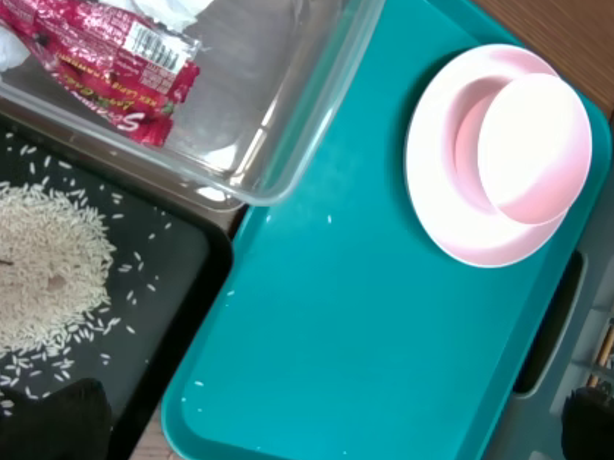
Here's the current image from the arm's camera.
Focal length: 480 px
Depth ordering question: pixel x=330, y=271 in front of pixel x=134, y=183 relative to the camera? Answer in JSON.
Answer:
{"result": false}
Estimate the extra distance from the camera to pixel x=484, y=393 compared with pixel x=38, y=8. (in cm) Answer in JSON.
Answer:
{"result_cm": 18.7}
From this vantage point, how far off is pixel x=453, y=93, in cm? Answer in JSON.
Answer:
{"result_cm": 38.0}
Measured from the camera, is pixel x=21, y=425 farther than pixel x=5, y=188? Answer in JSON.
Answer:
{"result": false}
